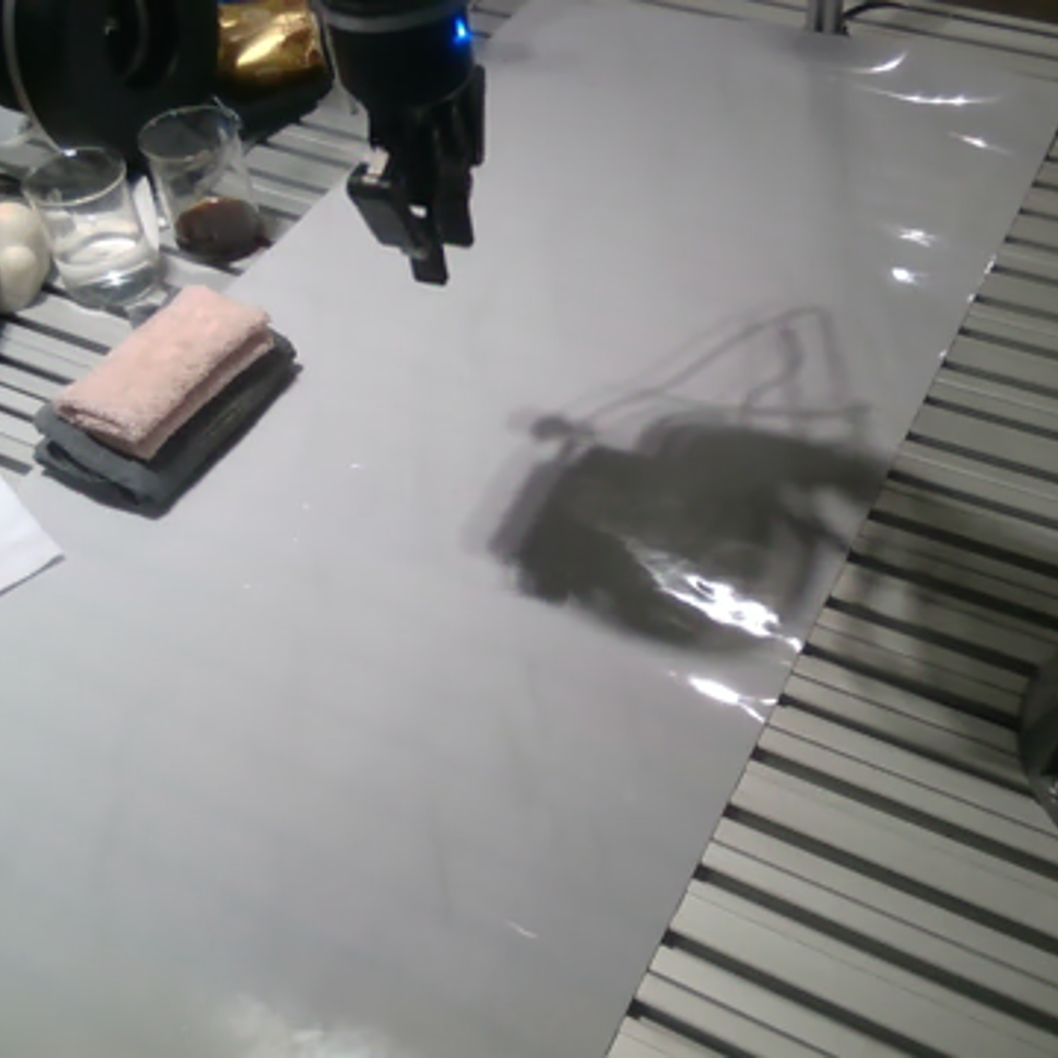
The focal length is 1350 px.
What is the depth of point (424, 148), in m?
0.760
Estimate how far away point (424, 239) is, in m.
0.791
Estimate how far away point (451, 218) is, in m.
0.853
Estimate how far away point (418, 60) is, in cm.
70.9
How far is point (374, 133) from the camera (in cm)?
74.2
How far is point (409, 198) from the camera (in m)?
0.779
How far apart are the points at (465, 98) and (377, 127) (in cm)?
9.5
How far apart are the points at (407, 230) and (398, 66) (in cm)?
9.2
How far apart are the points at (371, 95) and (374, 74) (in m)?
0.013
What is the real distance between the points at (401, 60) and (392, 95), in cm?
2.2
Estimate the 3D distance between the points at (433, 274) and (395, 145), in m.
0.098
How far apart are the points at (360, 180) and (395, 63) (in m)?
0.065
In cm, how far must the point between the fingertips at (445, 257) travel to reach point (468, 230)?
2.5
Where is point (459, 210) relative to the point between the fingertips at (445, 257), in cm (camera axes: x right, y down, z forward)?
0.9, -2.9, -0.1
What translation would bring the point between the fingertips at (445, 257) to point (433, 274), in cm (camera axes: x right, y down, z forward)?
-0.4, 1.6, -2.7
